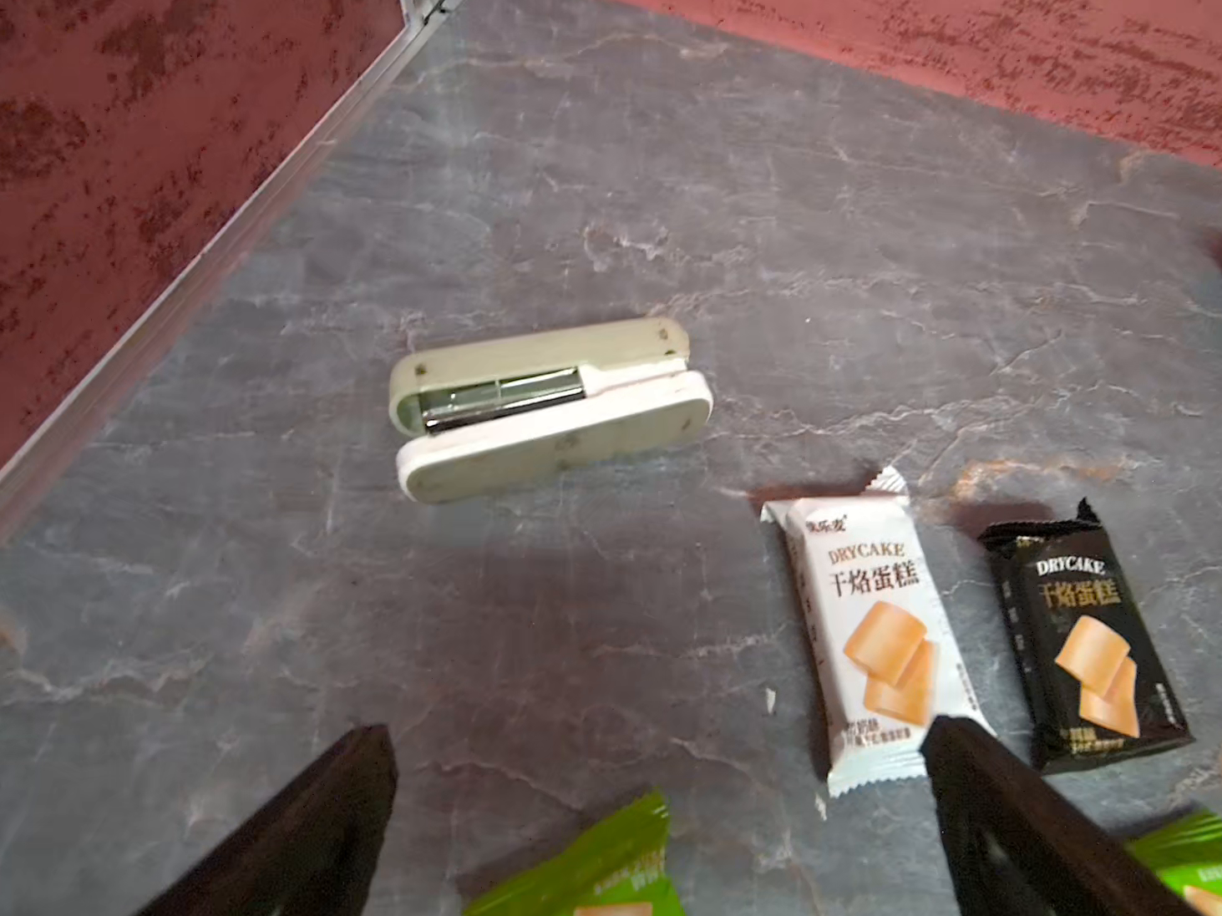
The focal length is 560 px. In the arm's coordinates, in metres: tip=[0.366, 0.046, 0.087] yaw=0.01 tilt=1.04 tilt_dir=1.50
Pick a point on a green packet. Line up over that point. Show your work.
Green packet: pixel (575, 888)
Spot straight below the gripper: (627, 775)
Error right in the image ≈ -0.013 m
Error up in the image ≈ -0.023 m
Image right, in the arm's axes = (cos(yaw), sin(yaw)) = (cos(0.01), sin(0.01)) = (1.000, 0.010)
Image up, in the arm's axes = (-sin(yaw), cos(yaw)) = (-0.010, 1.000)
Move = error right * image right + error up * image up = -0.013 * (1.000, 0.010) + (-0.023) * (-0.010, 1.000) = (-0.013, -0.023) m
Goal = tip + move = (0.366, 0.046) + (-0.013, -0.023) = (0.353, 0.023) m
Distance to move = sqrt((-0.013)^2 + (-0.023)^2) = 0.026 m
Lined up already (within 0.02 m)? 0.026 >= 0.02, so no
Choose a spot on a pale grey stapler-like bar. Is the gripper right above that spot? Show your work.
Pale grey stapler-like bar: pixel (553, 407)
Spot straight below the gripper: (627, 775)
Error right in the image ≈ -0.029 m
Error up in the image ≈ 0.093 m
Image right, in the arm's axes = (cos(yaw), sin(yaw)) = (cos(0.01), sin(0.01)) = (1.000, 0.010)
Image up, in the arm's axes = (-sin(yaw), cos(yaw)) = (-0.010, 1.000)
Move = error right * image right + error up * image up = -0.029 * (1.000, 0.010) + 0.093 * (-0.010, 1.000) = (-0.030, 0.093) m
Goal = tip + move = (0.366, 0.046) + (-0.030, 0.093) = (0.336, 0.139) m
Distance to move = sqrt((-0.030)^2 + 0.093^2) = 0.098 m
Lined up (within 0.02 m)? 0.098 >= 0.02, so no
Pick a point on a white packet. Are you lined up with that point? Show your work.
White packet: pixel (864, 628)
Spot straight below the gripper: (627, 775)
Error right in the image ≈ 0.070 m
Error up in the image ≈ 0.035 m
Image right, in the arm's axes = (cos(yaw), sin(yaw)) = (cos(0.01), sin(0.01)) = (1.000, 0.010)
Image up, in the arm's axes = (-sin(yaw), cos(yaw)) = (-0.010, 1.000)
Move = error right * image right + error up * image up = 0.070 * (1.000, 0.010) + 0.035 * (-0.010, 1.000) = (0.070, 0.036) m
Goal = tip + move = (0.366, 0.046) + (0.070, 0.036) = (0.436, 0.082) m
Distance to move = sqrt(0.070^2 + 0.036^2) = 0.079 m
Lined up (within 0.02 m)? 0.079 >= 0.02, so no
